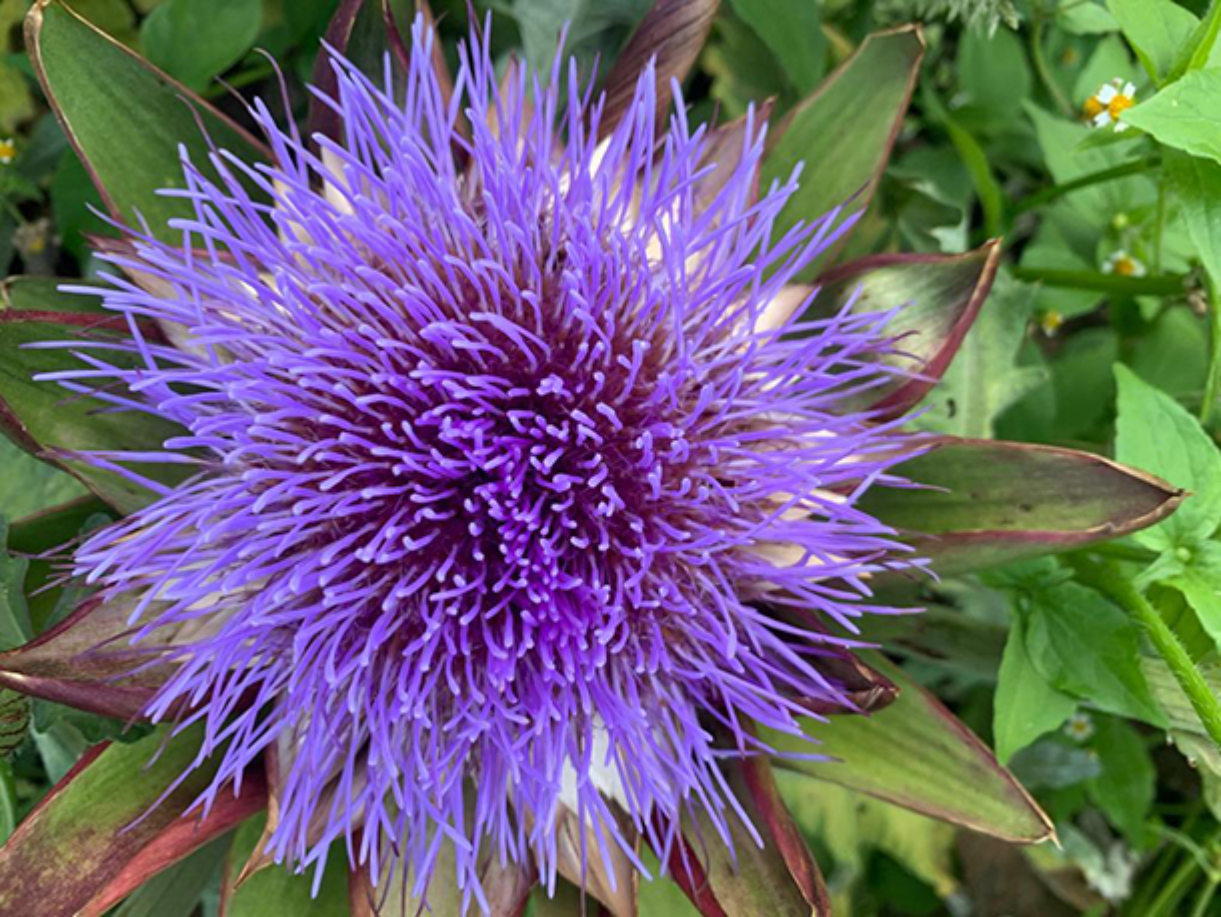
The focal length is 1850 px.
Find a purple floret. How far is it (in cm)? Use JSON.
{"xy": [491, 469], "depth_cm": 29.2}
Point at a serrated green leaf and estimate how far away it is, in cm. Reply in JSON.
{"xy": [1023, 699], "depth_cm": 32.1}
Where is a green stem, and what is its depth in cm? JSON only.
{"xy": [1105, 281], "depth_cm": 37.2}
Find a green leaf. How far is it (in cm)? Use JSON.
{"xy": [1013, 501], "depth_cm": 31.3}
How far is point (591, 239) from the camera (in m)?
0.29
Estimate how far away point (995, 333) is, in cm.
36.4
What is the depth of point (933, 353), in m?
0.31
